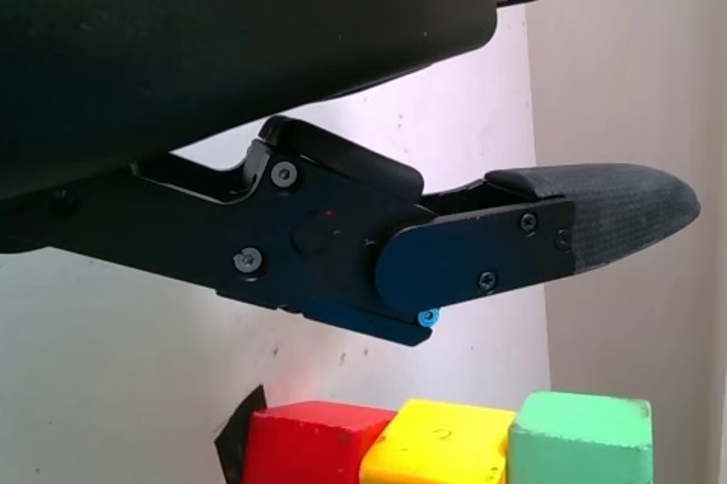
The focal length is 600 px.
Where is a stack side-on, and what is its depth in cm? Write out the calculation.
Location: (433, 471)
Edge pixels: (244, 465), (652, 465)
Apparent span = 652 − 244 = 408 px
Real span ≈ 13.4 cm
Distance from the camera = focal length × real span / apparent span = 600 × 13.4 / 408 = 19.7 cm
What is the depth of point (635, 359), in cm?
63.1
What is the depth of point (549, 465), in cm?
18.7
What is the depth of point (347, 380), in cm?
26.6
